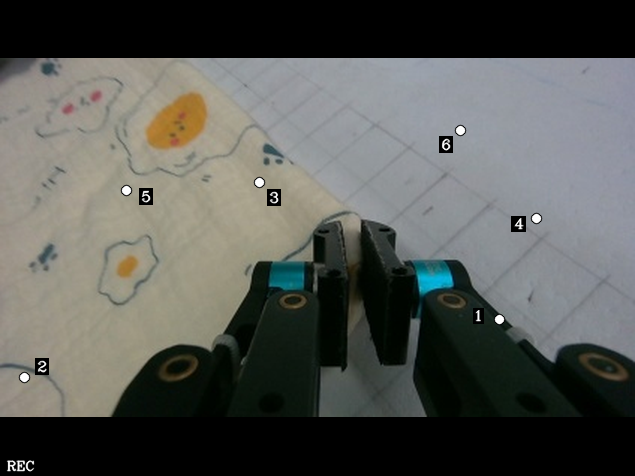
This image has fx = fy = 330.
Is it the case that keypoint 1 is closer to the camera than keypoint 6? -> yes
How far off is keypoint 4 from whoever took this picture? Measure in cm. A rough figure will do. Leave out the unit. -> 11
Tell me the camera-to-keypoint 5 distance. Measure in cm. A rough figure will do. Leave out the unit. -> 16
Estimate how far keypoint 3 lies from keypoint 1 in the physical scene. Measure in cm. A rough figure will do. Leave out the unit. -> 10
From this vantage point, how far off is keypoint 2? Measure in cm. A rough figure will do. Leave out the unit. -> 13
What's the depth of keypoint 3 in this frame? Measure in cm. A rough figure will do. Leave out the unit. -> 14
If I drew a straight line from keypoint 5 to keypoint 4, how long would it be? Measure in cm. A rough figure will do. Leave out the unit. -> 18
